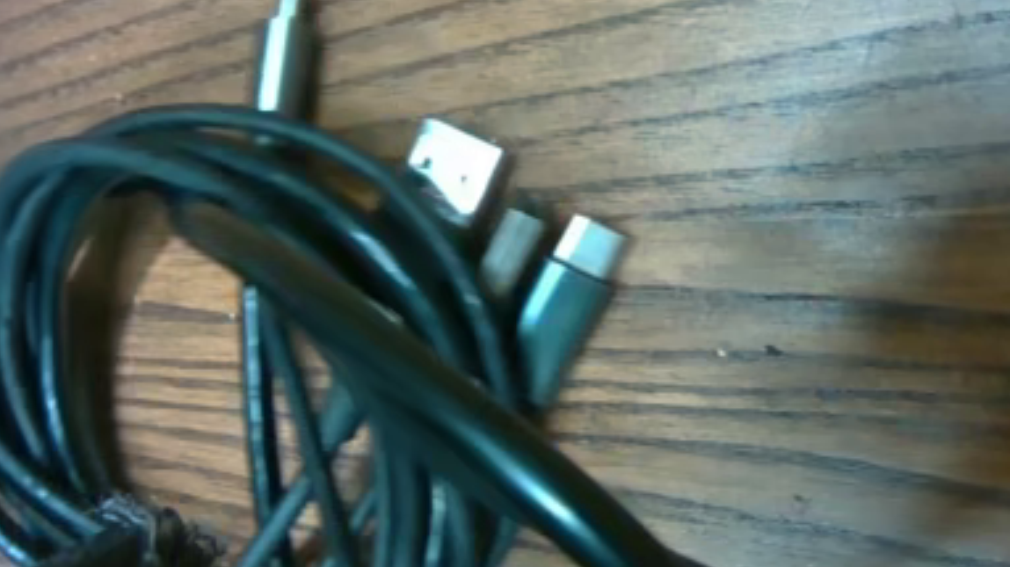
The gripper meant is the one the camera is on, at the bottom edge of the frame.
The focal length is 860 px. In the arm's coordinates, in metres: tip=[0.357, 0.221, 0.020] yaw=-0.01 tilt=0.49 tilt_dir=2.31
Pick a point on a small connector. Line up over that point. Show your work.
Small connector: at (570, 291)
Where the gripper would land: (705, 478)
Offset right in the image ~ -0.019 m
Offset up in the image ~ 0.027 m
Image right, in the arm's axes = (cos(yaw), sin(yaw)) = (cos(-0.01), sin(-0.01)) = (1.000, -0.010)
Image up, in the arm's axes = (-sin(yaw), cos(yaw)) = (0.010, 1.000)
Move = offset right * image right + offset up * image up = -0.019 * (1.000, -0.010) + 0.027 * (0.010, 1.000) = (-0.019, 0.027) m
Target = tip + move = (0.357, 0.221) + (-0.019, 0.027) = (0.338, 0.248) m
Distance to move = sqrt((-0.019)**2 + 0.027**2) = 0.033 m
Lined up before moving (within 0.02 m)? 0.033 >= 0.02, so no
